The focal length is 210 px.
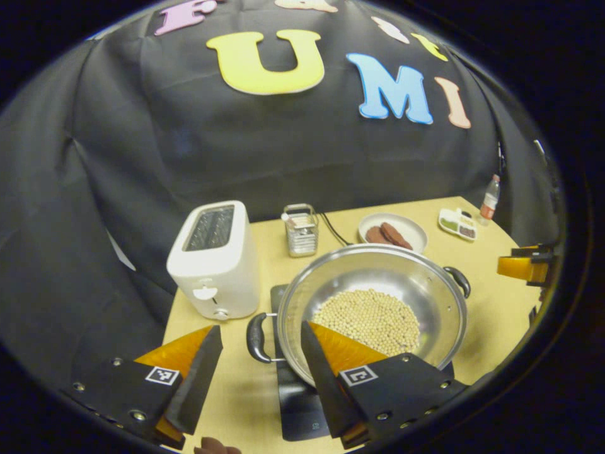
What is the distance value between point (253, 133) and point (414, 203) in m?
0.698

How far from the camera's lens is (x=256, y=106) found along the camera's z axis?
47.5cm

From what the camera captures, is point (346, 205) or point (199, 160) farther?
point (346, 205)

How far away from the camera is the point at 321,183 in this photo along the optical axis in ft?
2.246

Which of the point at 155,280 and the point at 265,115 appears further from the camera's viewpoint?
the point at 155,280

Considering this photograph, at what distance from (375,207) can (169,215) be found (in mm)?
756

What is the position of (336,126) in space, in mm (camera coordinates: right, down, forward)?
(127, -365, 572)

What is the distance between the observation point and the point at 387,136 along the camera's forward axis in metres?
0.632

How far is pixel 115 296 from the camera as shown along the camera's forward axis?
0.417m

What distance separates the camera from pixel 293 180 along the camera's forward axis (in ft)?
2.135

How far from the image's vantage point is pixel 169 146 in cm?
46.2

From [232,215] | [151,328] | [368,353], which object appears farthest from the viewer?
[151,328]

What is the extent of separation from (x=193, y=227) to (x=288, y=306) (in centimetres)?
24.6

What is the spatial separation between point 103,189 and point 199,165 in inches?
14.97

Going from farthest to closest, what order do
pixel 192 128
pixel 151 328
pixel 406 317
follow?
pixel 151 328 → pixel 192 128 → pixel 406 317

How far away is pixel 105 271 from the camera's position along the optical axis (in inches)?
16.17

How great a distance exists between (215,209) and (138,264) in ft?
1.955

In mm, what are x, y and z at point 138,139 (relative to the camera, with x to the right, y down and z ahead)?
(-479, -317, 406)

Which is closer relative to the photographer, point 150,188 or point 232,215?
point 232,215

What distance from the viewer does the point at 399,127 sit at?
0.616 metres

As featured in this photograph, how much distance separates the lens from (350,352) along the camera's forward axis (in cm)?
9.7

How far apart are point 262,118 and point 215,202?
342 millimetres

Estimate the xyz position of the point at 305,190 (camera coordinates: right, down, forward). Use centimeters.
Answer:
(1.5, -14.3, 68.3)
